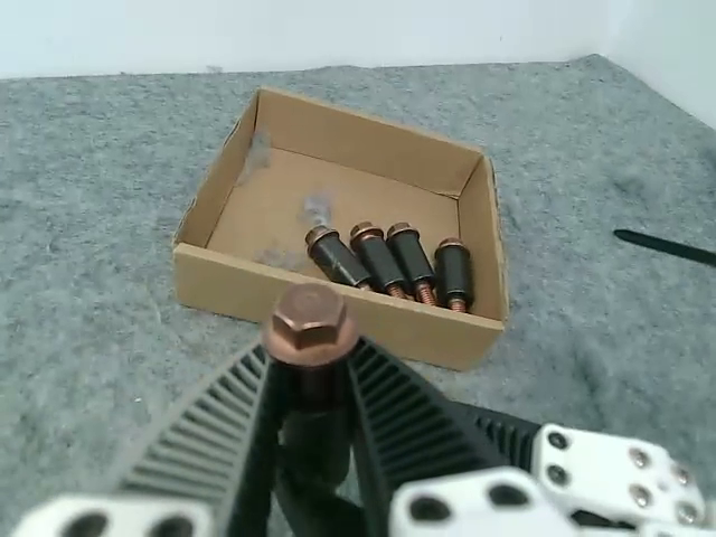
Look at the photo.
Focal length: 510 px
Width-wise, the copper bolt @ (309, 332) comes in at 1.8 cm.
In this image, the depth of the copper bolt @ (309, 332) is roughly 10.7 cm.
